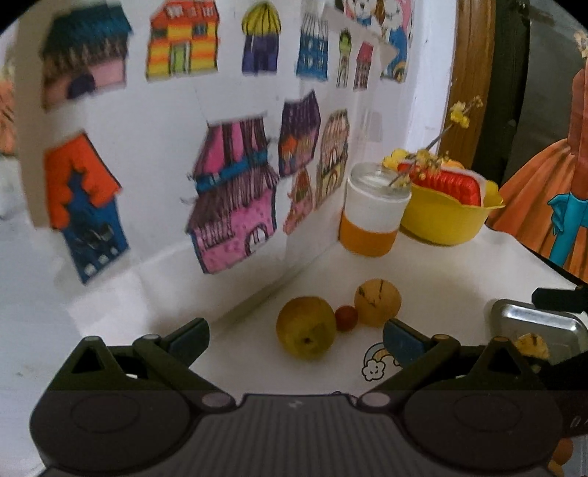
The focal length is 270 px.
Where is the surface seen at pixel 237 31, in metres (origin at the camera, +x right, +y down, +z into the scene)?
(-0.034, -0.128, 0.114)

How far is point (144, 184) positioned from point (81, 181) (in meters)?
0.038

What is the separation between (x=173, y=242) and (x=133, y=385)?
0.117 m

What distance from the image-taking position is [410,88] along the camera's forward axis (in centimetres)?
39.8

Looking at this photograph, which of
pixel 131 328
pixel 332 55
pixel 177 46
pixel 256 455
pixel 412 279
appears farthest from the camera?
pixel 412 279

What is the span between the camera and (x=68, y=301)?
0.115 metres

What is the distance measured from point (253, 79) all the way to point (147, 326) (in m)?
0.174

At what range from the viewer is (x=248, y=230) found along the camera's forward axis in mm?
207

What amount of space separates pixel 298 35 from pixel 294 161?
0.338ft

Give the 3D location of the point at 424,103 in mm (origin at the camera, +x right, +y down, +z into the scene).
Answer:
(258, -302, 439)

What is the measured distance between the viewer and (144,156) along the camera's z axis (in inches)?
4.72

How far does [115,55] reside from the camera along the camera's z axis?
7.8cm

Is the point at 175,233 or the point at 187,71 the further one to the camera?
the point at 175,233

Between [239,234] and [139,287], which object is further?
[239,234]

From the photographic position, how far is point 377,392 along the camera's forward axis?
2.39 inches

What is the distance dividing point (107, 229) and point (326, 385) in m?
0.201

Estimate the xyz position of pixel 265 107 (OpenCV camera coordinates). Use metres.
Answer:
(-0.020, -0.097, 0.160)

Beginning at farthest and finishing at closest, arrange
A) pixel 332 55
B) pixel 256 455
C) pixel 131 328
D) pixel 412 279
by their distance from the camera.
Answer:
pixel 412 279 → pixel 332 55 → pixel 131 328 → pixel 256 455

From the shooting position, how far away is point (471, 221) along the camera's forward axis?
33.0 centimetres

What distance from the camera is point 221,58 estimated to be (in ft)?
0.389

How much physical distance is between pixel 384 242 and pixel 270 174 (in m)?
0.204

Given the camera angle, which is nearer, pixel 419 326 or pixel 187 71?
pixel 187 71

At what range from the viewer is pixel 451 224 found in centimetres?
34.3
